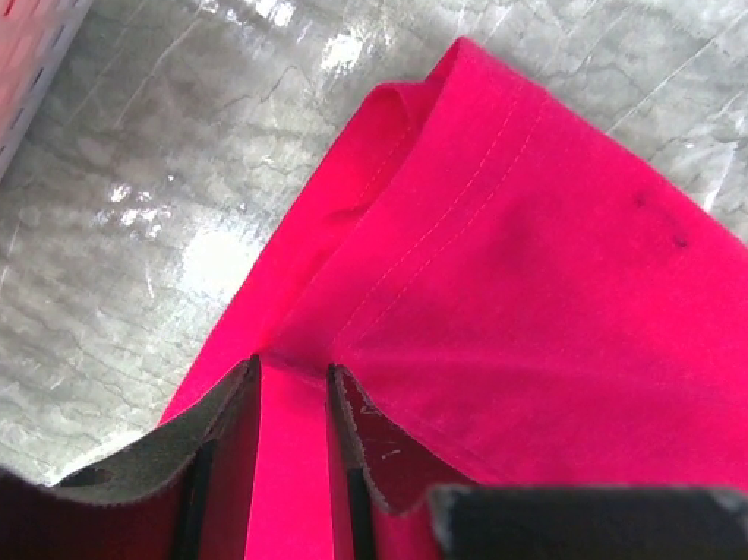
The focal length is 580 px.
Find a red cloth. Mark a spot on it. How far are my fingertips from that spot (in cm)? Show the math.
Where the fingertips would meet: at (292, 374), depth ≈ 14.9 cm
Red cloth: at (530, 301), depth ≈ 14.5 cm
Forward = object depth − fingertip depth = 14.5 − 14.9 = -0.4 cm
Right of the fingertips ≈ 6.1 cm
Down from the fingertips ≈ -1.9 cm
Total distance = √(forward² + right² + down²) = √((-0.4)² + 6.1² + (-1.9)²) = 6.4 cm
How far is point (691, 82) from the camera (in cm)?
13.2
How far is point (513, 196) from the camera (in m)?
0.14
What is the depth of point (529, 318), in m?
0.15
